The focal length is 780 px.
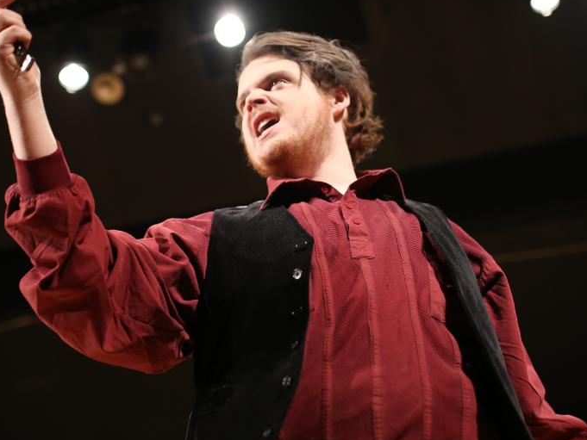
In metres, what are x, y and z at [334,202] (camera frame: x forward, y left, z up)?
(1.43, -0.07, 0.03)

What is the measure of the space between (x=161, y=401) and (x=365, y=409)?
2.75m

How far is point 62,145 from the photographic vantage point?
3.44 m

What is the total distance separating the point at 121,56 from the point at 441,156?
139cm

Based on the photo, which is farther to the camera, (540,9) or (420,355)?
(540,9)

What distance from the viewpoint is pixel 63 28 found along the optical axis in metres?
3.09

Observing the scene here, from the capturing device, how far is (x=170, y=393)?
3.64 metres

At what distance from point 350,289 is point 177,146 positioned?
91.3 inches

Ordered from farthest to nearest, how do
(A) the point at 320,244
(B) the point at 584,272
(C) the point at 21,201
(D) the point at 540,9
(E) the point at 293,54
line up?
1. (B) the point at 584,272
2. (D) the point at 540,9
3. (E) the point at 293,54
4. (A) the point at 320,244
5. (C) the point at 21,201

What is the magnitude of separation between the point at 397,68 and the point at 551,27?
624mm

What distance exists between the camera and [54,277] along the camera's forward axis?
39.3 inches

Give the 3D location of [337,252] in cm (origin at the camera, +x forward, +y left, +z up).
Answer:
(127, -7, -5)

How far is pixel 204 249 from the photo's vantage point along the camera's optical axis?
1323mm

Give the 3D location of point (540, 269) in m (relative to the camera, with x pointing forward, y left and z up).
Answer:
(3.43, -1.09, -0.22)

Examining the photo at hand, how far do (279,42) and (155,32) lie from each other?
1.45m

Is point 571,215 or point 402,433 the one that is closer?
point 402,433

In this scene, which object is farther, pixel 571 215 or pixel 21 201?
pixel 571 215

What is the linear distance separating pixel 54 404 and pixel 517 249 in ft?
7.43

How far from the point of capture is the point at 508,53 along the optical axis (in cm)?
316

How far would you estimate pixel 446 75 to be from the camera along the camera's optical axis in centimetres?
321

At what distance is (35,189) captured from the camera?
1.01 m

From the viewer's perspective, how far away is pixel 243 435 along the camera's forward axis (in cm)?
105

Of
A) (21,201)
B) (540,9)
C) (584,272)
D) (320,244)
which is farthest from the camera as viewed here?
(584,272)
